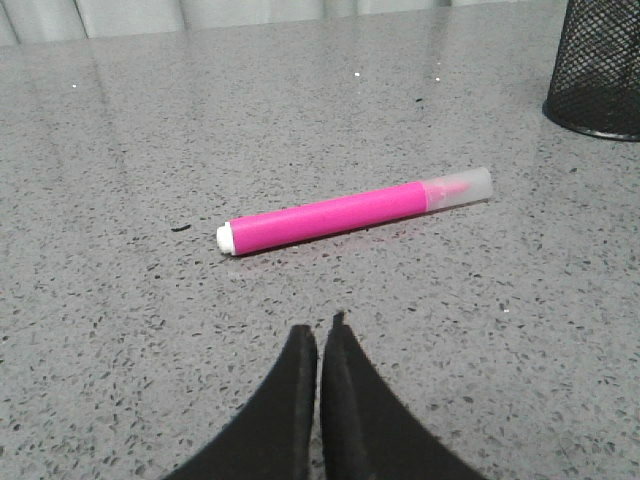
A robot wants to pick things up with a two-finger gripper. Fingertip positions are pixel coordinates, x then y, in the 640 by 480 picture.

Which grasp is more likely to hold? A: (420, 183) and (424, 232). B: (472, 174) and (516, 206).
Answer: A

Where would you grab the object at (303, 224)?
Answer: [[372, 189], [405, 243]]

